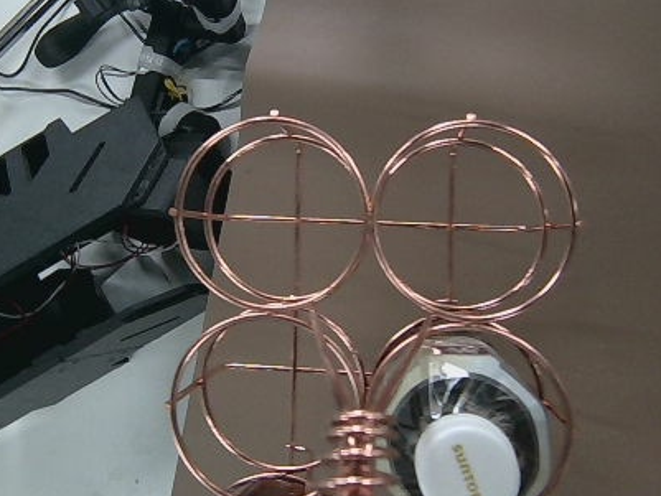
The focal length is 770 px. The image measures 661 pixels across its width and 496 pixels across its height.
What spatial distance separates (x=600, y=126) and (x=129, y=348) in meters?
0.42

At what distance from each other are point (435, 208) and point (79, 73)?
1.378ft

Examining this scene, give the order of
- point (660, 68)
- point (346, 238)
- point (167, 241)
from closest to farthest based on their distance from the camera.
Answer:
point (660, 68) → point (346, 238) → point (167, 241)

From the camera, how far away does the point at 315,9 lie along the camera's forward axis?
0.57 meters

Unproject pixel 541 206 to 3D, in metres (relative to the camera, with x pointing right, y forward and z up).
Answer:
(0.139, 0.517, 0.027)

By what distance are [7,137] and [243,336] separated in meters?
0.39

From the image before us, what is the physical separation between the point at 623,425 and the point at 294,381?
0.22 meters

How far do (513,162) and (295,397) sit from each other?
0.747 feet

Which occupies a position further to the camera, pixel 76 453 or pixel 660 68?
pixel 76 453

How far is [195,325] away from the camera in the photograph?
2.312 feet

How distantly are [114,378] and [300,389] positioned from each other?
251 millimetres

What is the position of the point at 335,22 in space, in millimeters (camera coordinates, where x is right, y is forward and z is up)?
(4, 565, 167)

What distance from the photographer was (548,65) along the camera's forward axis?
0.52 meters

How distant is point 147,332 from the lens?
0.64 m

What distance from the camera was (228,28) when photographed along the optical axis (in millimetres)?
665

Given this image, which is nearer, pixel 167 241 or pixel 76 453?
pixel 167 241

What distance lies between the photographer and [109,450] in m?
0.73

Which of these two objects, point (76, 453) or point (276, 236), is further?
point (76, 453)

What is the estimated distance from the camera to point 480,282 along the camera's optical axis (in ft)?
1.74

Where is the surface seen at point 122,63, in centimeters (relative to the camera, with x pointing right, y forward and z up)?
(-20.4, 74.0, 18.2)

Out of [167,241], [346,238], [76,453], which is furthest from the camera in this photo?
[76,453]

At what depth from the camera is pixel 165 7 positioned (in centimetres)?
67.3

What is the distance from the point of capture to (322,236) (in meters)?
0.56
